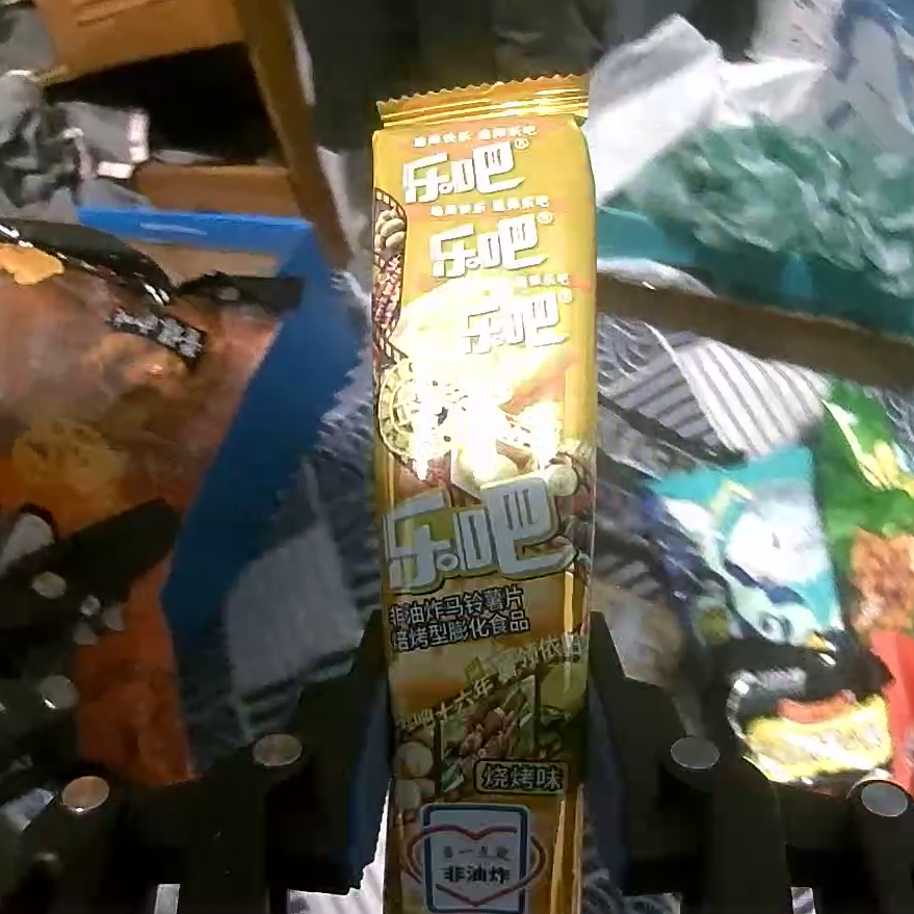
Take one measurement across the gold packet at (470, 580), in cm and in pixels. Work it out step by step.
Physical span ≈ 3.2 cm
Edge pixels: (385, 581), (588, 579)
Span in the image = √((588 - 385)² + (581 - 579)²) = 203 px
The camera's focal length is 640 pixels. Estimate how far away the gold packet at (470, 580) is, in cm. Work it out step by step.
Distance from the camera = focal length × physical span / span in the image = 640 × 3.2 / 203 = 10.1 cm
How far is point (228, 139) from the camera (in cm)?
92.1
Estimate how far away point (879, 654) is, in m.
0.239
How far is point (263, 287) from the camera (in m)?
0.155
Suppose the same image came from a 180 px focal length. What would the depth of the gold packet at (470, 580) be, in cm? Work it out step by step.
Distance from the camera = focal length × physical span / span in the image = 180 × 3.2 / 203 = 2.8 cm
